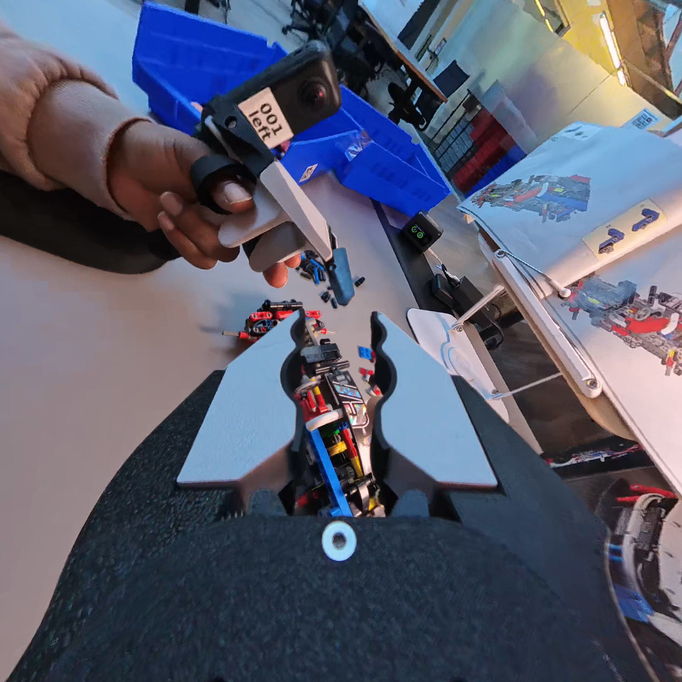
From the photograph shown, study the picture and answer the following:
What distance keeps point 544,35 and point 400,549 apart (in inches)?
231.69

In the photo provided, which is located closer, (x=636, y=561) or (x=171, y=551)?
(x=171, y=551)

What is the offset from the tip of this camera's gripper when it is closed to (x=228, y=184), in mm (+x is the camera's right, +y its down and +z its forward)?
(-68, -80, 21)

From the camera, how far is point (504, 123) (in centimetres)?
398.5

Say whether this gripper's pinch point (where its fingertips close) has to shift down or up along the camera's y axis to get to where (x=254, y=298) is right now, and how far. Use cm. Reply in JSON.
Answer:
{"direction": "up", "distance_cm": 3.4}

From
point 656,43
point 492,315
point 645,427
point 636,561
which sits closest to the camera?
point 645,427

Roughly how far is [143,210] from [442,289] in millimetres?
504

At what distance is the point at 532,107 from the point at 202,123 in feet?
17.087

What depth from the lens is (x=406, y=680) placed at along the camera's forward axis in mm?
37

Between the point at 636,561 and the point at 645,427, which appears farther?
the point at 636,561

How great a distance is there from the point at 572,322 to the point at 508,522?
37.6cm

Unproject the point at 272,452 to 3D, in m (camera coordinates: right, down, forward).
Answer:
(-0.016, 0.027, 0.068)

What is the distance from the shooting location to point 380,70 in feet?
10.188

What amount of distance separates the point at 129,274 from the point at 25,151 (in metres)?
0.097

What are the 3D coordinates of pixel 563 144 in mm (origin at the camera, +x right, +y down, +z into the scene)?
(322, -285, 414)

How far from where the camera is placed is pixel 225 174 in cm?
17.5

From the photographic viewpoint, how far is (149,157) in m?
0.196

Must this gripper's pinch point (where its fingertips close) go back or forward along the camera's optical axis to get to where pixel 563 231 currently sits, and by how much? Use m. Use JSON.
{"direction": "forward", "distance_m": 0.199}

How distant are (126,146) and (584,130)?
22.18 inches

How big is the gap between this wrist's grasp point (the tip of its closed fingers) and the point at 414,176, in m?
0.616

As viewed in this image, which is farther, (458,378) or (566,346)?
(566,346)

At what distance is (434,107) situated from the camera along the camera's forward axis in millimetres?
3203

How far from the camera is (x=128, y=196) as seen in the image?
213 mm

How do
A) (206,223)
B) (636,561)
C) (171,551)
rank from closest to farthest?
(171,551)
(206,223)
(636,561)

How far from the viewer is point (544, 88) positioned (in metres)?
3.605

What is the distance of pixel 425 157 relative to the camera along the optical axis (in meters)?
0.775

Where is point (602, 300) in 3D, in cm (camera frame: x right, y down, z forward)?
(30.1, -4.7, 32.9)
